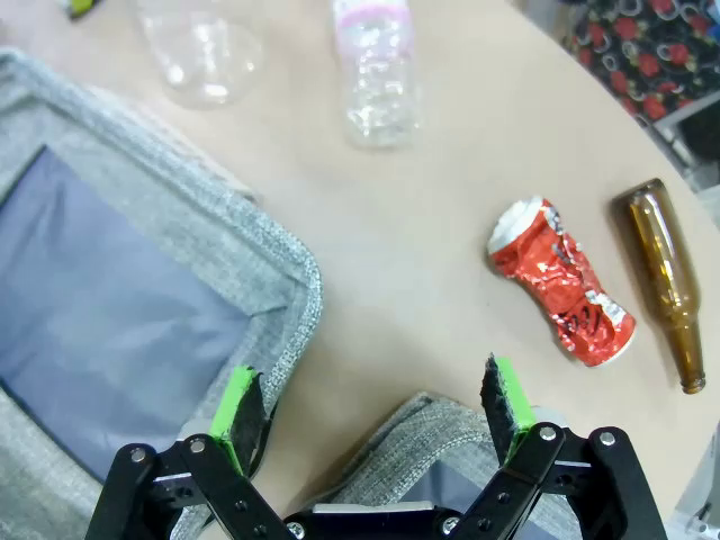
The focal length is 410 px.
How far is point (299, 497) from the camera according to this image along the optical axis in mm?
249

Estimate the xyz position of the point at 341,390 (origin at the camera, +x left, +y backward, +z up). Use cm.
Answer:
(1.3, -26.0, -7.3)

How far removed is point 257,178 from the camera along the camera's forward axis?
0.868ft

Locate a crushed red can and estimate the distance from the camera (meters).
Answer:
[559,282], 0.248 meters

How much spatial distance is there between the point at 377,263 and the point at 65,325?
0.724 feet

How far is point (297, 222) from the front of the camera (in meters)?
0.266

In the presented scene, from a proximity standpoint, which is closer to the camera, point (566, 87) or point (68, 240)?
point (68, 240)

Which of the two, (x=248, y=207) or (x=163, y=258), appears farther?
(x=163, y=258)

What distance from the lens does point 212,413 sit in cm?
23.8

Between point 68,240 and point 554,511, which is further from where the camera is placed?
point 554,511

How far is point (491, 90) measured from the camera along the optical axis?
0.296m

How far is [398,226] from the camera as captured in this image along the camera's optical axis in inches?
10.83

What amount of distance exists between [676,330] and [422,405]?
0.232 metres

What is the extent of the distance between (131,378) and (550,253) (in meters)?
0.284

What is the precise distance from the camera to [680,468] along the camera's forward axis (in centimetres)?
29.9

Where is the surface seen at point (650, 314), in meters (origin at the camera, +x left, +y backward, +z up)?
(-0.259, -0.302, -0.032)

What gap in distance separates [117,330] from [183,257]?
67mm

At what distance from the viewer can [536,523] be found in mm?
261
